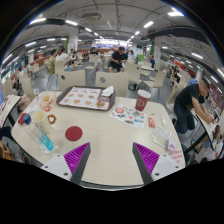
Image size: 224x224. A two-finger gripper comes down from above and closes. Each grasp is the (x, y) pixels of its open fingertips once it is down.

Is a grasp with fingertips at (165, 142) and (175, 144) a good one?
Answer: Yes

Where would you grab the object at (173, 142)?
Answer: [[165, 145], [174, 152]]

